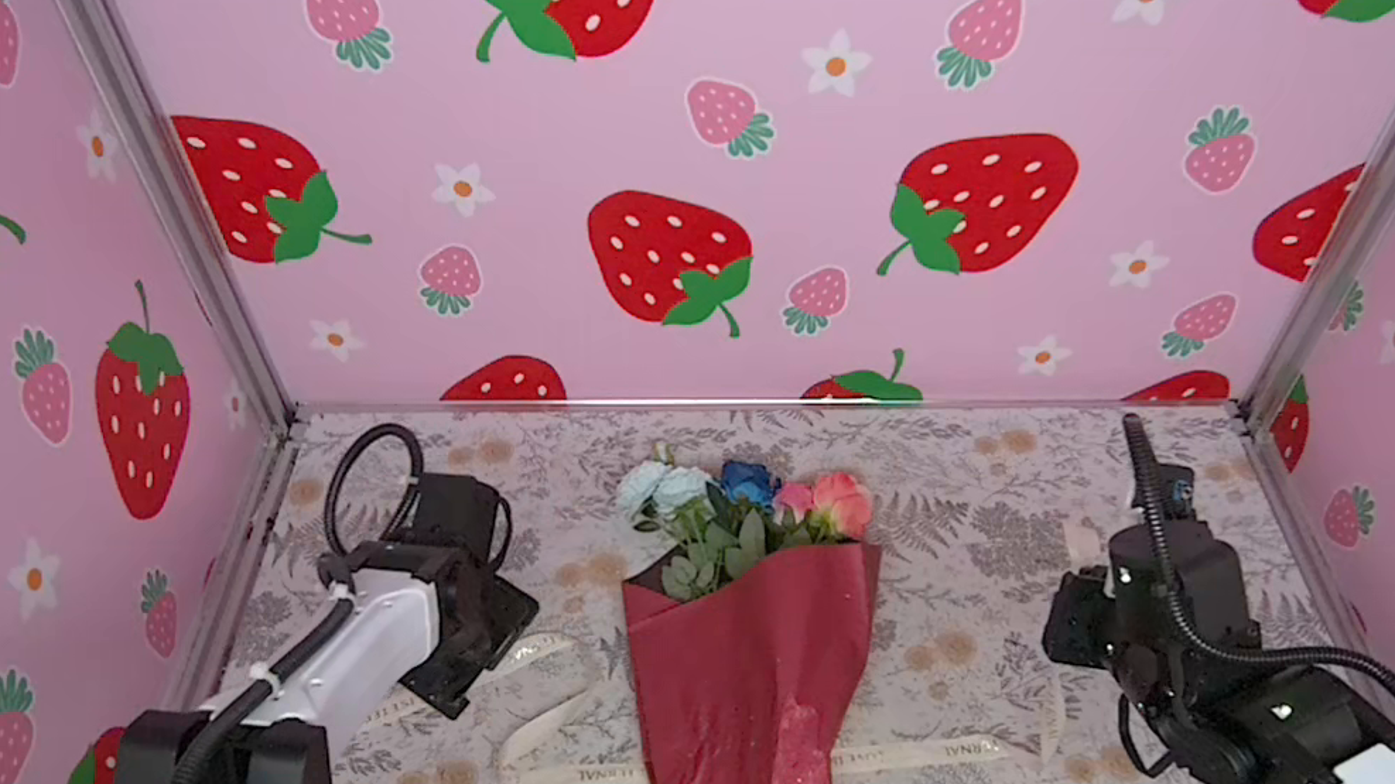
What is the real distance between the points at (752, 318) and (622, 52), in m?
0.34
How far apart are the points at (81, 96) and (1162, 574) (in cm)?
97.8
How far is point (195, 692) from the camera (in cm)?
104.0
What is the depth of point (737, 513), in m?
1.09
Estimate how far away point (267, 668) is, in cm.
51.7
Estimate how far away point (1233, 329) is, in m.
1.20
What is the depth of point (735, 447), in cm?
121.4
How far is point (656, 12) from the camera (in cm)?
93.1
